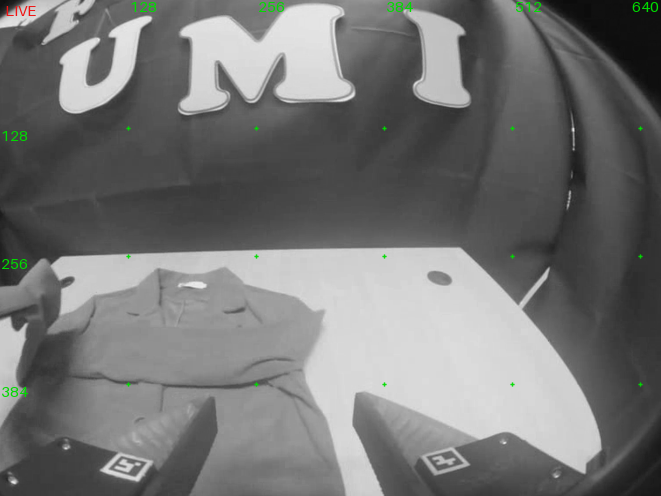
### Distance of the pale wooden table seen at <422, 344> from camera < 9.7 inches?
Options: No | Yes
No

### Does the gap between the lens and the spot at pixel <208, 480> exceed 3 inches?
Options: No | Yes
Yes

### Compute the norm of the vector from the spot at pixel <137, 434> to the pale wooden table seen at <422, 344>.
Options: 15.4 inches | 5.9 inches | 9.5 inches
15.4 inches

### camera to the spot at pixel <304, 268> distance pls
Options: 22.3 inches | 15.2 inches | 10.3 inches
22.3 inches

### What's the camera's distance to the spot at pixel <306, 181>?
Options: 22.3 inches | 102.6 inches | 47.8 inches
22.3 inches

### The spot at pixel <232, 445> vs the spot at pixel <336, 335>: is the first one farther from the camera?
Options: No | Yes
No

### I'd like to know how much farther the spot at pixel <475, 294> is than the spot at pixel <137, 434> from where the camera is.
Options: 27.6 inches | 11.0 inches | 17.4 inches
17.4 inches

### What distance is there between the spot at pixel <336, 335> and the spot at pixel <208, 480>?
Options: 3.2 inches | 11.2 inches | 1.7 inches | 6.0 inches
11.2 inches

